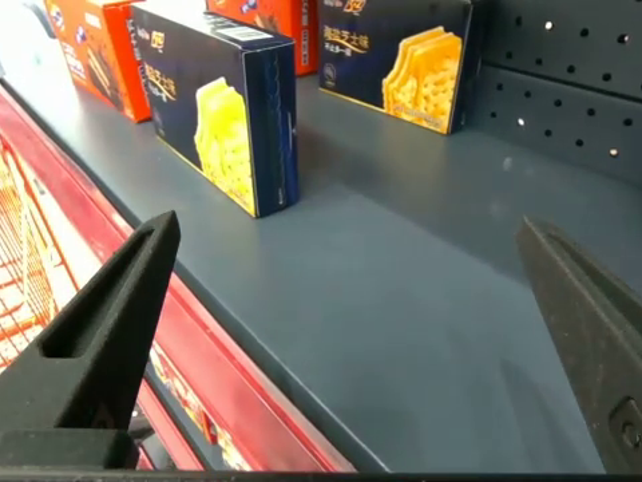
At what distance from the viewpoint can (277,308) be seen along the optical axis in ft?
0.76

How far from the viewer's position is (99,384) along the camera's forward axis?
0.08 meters

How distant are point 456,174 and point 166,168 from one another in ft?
0.74

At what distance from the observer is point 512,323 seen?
22.8 centimetres

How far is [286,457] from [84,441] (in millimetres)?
147

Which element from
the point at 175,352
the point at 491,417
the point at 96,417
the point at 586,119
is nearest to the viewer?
the point at 96,417

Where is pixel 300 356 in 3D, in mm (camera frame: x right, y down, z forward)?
(-10, 55, 209)

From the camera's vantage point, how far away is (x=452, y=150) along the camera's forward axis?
1.200ft

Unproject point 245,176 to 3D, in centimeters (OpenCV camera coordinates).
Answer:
(-4.7, -4.0, 27.1)

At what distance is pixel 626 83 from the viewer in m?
0.30

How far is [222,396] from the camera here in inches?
8.72

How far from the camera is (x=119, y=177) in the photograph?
12.93 inches

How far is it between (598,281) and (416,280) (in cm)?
15.3

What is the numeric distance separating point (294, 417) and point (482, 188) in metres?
0.22

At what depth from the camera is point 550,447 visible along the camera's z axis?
0.18 metres

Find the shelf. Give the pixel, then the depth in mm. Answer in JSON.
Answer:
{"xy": [430, 295], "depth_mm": 241}

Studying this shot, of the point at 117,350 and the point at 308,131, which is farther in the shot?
the point at 308,131

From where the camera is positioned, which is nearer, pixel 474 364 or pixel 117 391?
pixel 117 391
